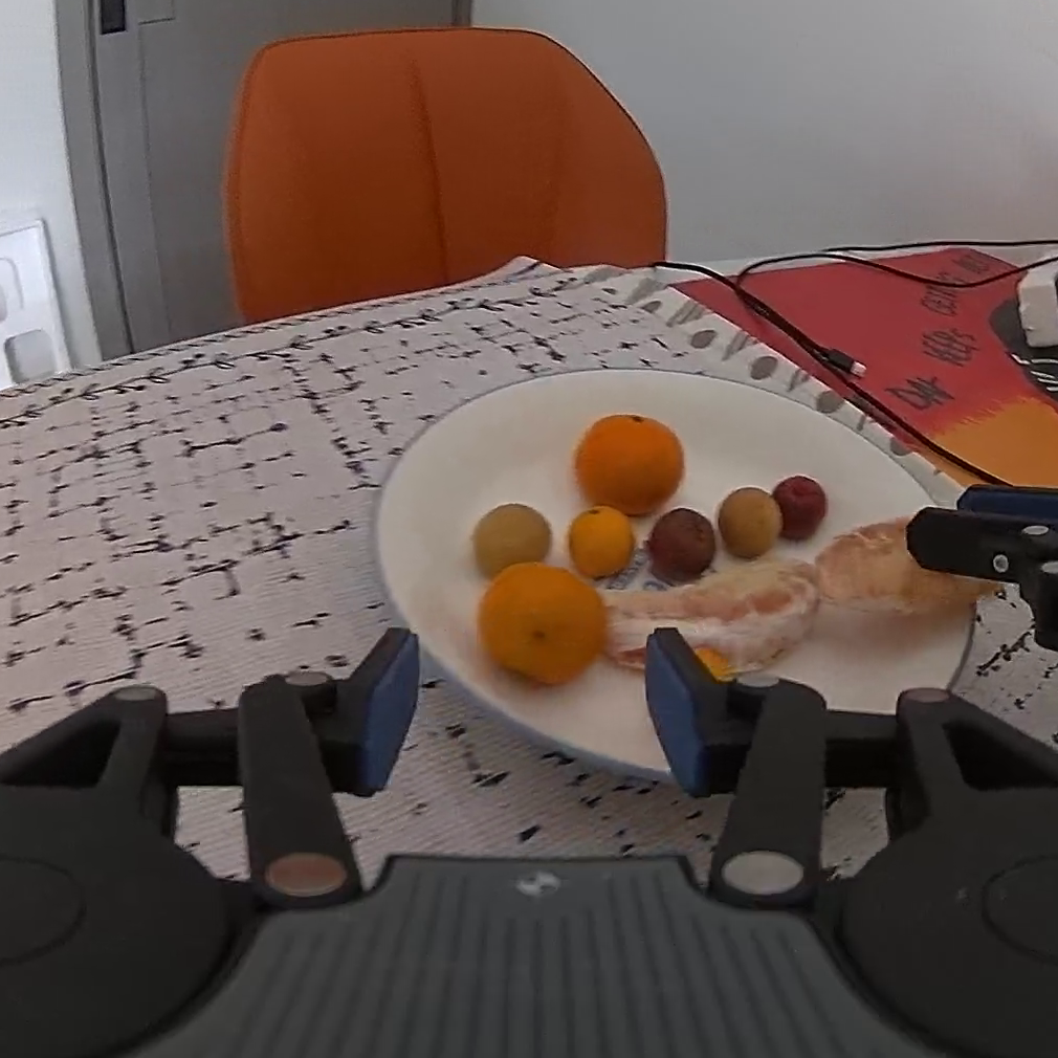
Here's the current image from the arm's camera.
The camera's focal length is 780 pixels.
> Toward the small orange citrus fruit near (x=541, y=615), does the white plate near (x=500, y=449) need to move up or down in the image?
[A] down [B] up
[A]
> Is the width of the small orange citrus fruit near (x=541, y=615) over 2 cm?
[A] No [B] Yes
[B]
